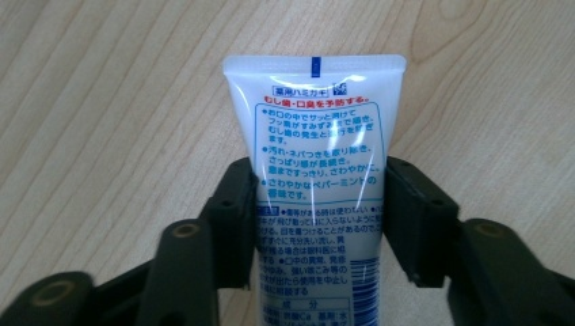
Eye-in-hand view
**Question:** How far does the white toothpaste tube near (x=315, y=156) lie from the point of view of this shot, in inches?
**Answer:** Approximately 3.2 in.

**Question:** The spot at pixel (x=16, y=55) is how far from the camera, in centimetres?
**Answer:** Approximately 11.1 cm.

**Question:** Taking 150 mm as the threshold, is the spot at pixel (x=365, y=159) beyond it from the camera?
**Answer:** No.

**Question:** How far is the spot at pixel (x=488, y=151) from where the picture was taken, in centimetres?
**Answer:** Approximately 11.0 cm.

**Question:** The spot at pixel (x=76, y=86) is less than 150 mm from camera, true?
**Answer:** Yes.

